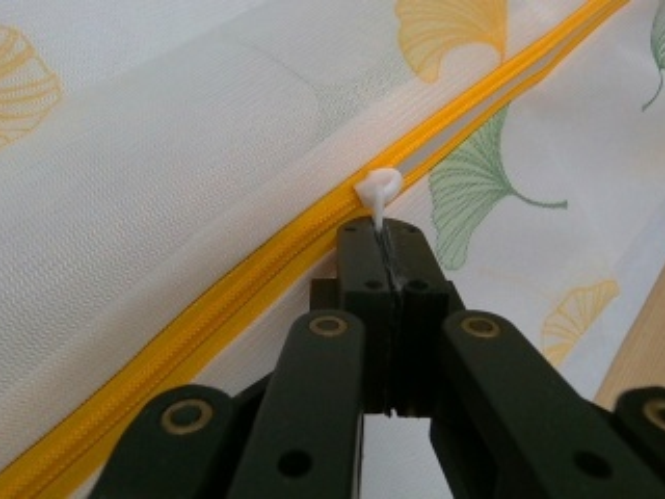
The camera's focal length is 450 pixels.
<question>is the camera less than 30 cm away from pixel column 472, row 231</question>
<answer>yes</answer>
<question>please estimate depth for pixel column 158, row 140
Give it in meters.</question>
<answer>Roughly 0.119 m.</answer>
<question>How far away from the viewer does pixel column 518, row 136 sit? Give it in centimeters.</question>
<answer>Its depth is about 17.7 cm.</answer>
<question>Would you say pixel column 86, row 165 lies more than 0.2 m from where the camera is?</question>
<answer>no</answer>
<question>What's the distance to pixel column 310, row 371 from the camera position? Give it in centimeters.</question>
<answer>6.4 cm.</answer>
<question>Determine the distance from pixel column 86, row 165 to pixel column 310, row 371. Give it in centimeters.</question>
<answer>About 8.4 cm, straight-line.</answer>
